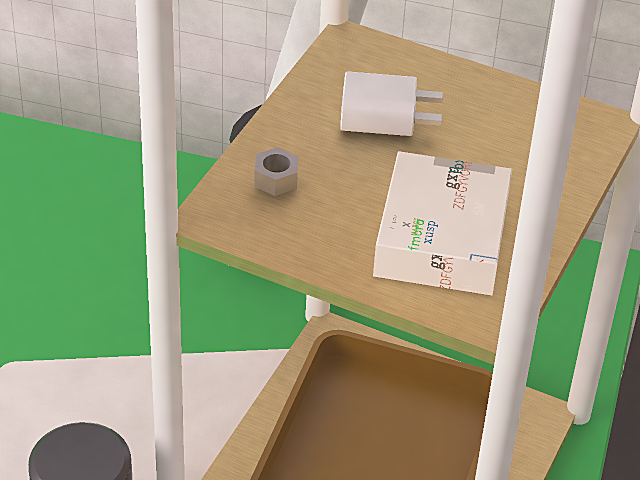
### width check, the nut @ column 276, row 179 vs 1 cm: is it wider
yes

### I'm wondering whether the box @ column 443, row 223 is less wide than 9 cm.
yes

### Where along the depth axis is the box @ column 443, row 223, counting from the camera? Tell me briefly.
The box @ column 443, row 223 appears at a camera distance of 97.0 cm.

